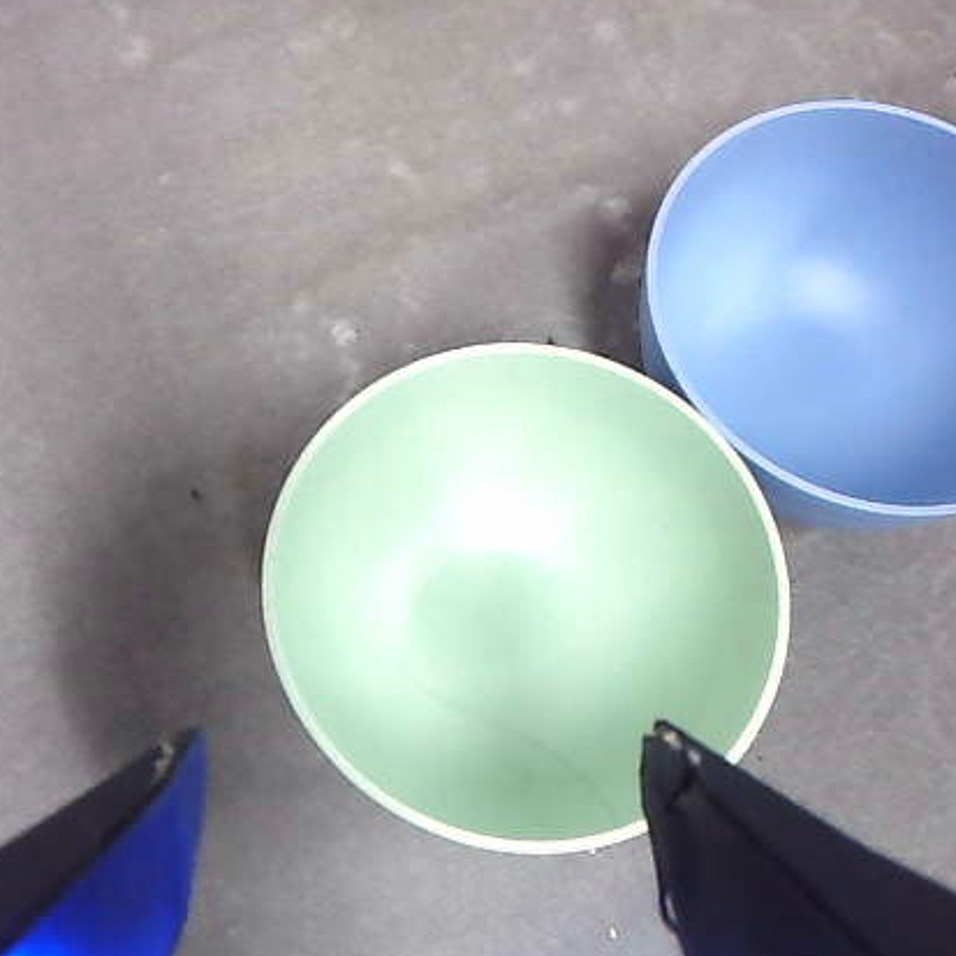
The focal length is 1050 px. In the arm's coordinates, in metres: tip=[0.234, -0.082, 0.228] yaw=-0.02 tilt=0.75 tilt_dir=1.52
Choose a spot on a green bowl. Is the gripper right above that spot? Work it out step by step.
Green bowl: at (526, 589)
Going straight down, the gripper lands at: (406, 895)
Gap right in the picture ≈ 0.042 m
Gap up in the picture ≈ 0.101 m
Picture right, in the arm's axes = (cos(yaw), sin(yaw)) = (cos(-0.02), sin(-0.02)) = (1.000, -0.020)
Picture up, in the arm's axes = (-sin(yaw), cos(yaw)) = (0.020, 1.000)
Move = gap right · picture right + gap up · picture up = 0.042 · (1.000, -0.020) + 0.101 · (0.020, 1.000) = (0.044, 0.100) m
New position = tip + move = (0.234, -0.082) + (0.044, 0.100) = (0.278, 0.018) m
Length of the move = √(0.044² + 0.100²) = 0.109 m
Lined up (within 0.02 m)? 0.109 ≥ 0.02, so no
